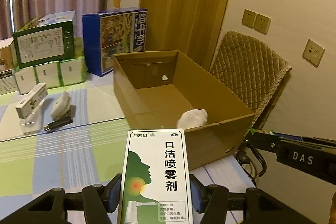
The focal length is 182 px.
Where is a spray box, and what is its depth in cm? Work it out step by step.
Pixel: (157, 179)
Opposite edges: (121, 180), (189, 180)
Size in pixels = 189 - 121 = 68 px
Actual size ~ 5.3 cm
Distance from the camera = focal length * actual size / size in pixels = 182 * 5.3 / 68 = 14.2 cm
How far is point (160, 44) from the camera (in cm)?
83.3
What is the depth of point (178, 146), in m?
0.159
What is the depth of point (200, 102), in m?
0.509
